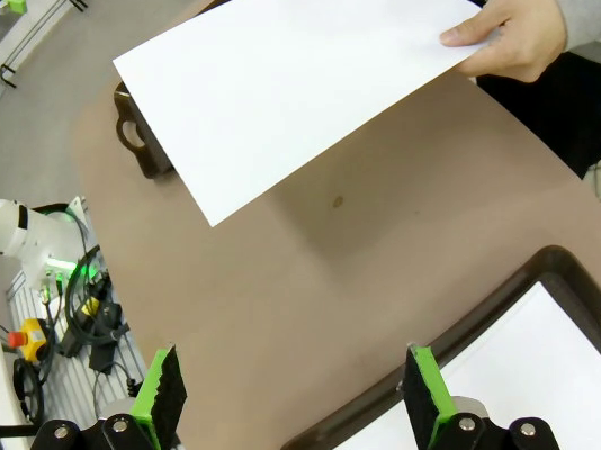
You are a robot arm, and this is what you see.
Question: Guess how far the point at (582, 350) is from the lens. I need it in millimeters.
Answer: 335

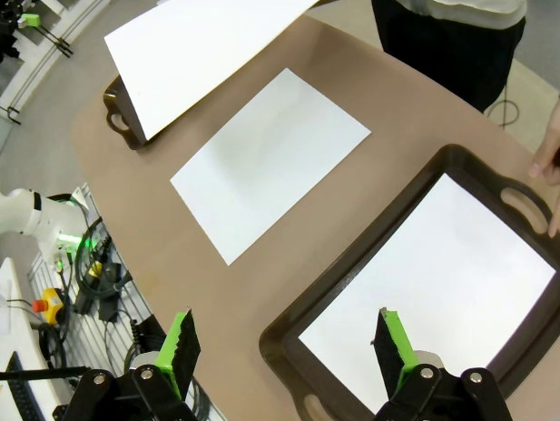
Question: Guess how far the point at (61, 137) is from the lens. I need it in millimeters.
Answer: 2440

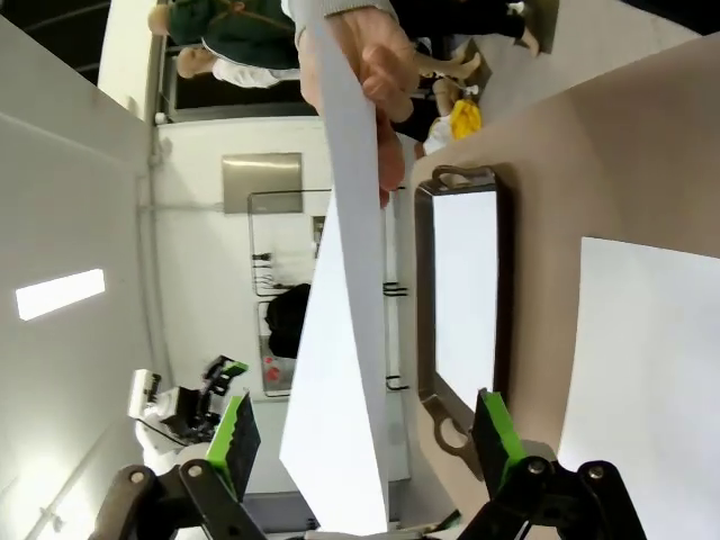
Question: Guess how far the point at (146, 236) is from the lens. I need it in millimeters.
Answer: 3730

